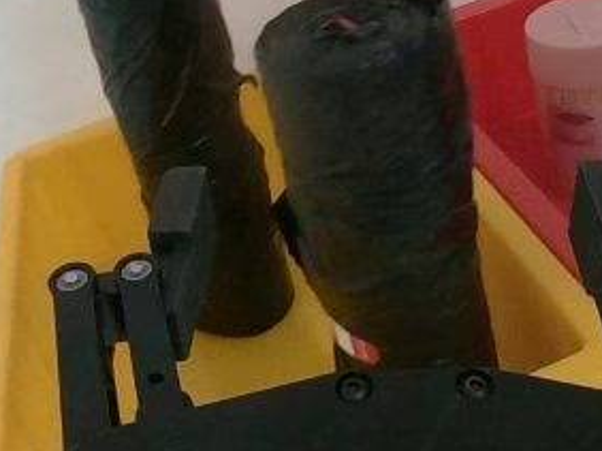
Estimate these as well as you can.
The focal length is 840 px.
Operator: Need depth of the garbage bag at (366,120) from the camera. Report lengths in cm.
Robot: 20 cm.
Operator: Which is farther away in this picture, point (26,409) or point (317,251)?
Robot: Point (26,409).
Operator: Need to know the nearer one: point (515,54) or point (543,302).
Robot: Point (543,302).
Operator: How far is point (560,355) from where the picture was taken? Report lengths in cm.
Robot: 24 cm.
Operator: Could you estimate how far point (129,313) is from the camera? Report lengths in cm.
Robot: 15 cm.
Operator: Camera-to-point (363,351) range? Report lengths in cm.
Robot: 25 cm.
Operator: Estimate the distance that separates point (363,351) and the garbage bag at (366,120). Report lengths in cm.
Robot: 8 cm.
